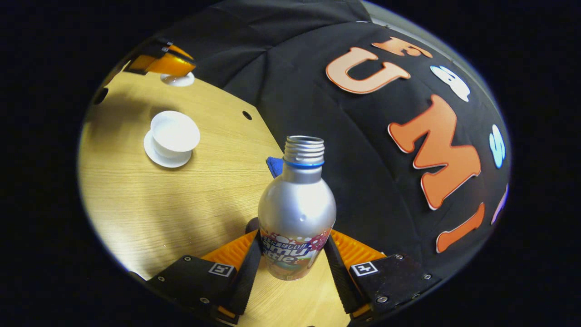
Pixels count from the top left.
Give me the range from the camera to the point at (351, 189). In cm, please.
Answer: 40.6 cm or so.
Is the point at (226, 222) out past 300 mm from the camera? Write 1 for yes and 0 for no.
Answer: 0
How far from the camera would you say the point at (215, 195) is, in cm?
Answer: Depth: 21.5 cm.
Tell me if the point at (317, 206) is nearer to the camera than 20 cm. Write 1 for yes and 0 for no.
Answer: 1
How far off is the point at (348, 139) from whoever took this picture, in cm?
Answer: 39.6 cm.
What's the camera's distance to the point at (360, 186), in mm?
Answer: 390 mm, roughly.
